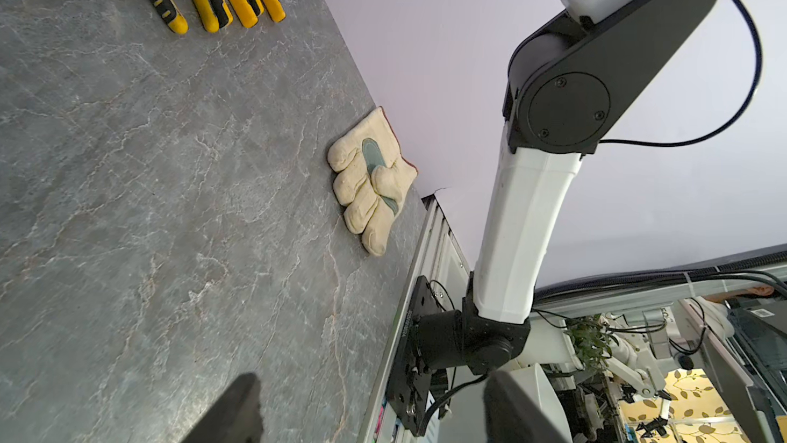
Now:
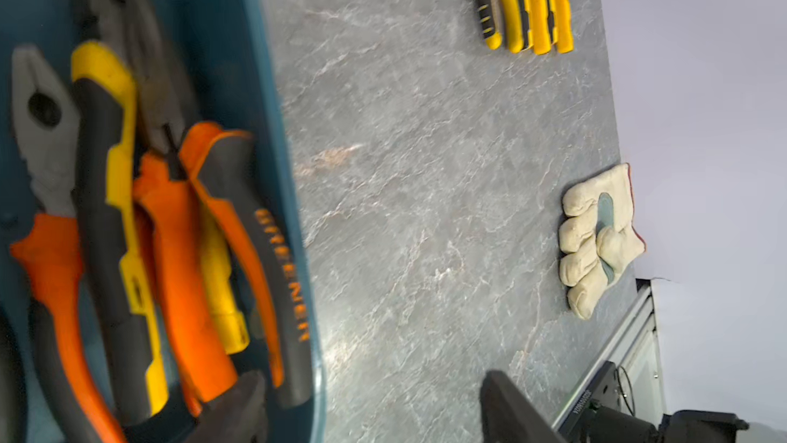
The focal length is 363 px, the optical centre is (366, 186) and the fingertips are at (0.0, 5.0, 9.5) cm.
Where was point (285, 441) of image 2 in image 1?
out of view
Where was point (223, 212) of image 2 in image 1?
out of view
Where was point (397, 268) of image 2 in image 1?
[125, 319]
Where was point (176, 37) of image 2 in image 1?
out of view
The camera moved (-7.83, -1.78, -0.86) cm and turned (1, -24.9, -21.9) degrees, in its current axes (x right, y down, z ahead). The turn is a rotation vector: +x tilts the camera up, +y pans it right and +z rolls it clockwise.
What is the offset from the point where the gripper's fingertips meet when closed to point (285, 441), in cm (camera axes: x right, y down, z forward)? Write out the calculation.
In image 1: out of view, so can't triangulate
Estimated depth ≈ 13.6 cm
Right of the camera ≈ -3.0 cm
Down from the camera ≈ 8.9 cm
Offset = (right, down, depth) - fingertips = (-3.0, 8.9, 13.6) - (0.0, 5.0, 9.5) = (-3.0, 3.9, 4.1) cm
Between the fingers? no
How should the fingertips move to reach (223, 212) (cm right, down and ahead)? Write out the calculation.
In image 1: out of view, so can't triangulate
Estimated depth ≈ 12.1 cm
Right of the camera = (x - centre x) · depth / focal length = (223 - 366) · 12.1 / 363 = -4.8 cm
Down from the camera = (y - centre y) · depth / focal length = (212 - 186) · 12.1 / 363 = 0.9 cm
Offset = (right, down, depth) - fingertips = (-4.8, 0.9, 12.1) - (0.0, 5.0, 9.5) = (-4.8, -4.1, 2.6) cm
Between the fingers? no
